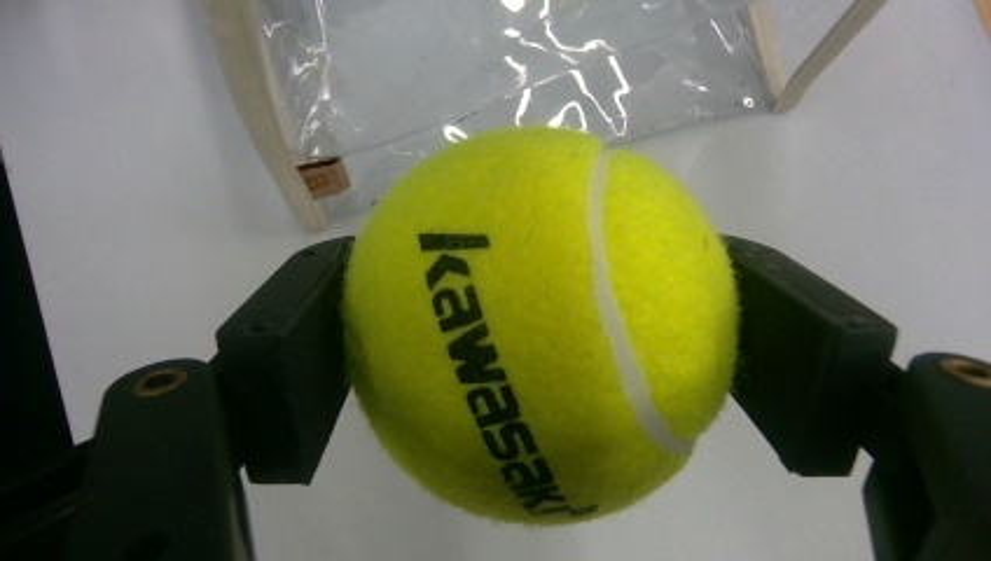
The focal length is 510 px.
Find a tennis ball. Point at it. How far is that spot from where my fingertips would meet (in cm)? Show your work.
Where the fingertips would meet: pixel (534, 319), depth ≈ 11.2 cm
Tennis ball: pixel (541, 291), depth ≈ 6.8 cm
Ahead = object depth - fingertip depth = 6.8 - 11.2 = -4.4 cm
Right of the fingertips ≈ -0.3 cm
Down from the fingertips ≈ -0.7 cm
Total distance = √(ahead² + right² + down²) = √((-4.4)² + (-0.3)² + (-0.7)²) = 4.5 cm
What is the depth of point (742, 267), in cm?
9.1
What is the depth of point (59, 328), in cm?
24.7
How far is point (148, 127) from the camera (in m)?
0.257
